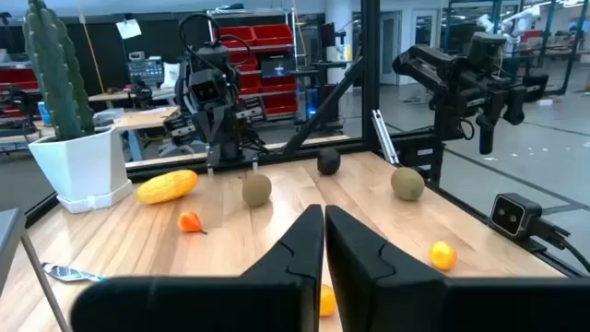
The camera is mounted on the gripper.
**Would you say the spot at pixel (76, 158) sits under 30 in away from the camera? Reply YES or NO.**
YES

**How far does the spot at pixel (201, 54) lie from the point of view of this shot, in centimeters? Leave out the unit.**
55.3

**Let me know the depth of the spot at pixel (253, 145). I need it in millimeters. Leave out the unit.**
773

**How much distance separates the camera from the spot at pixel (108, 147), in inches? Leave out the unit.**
22.4

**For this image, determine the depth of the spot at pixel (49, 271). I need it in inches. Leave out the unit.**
15.8

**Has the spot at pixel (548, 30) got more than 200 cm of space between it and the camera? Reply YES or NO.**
YES

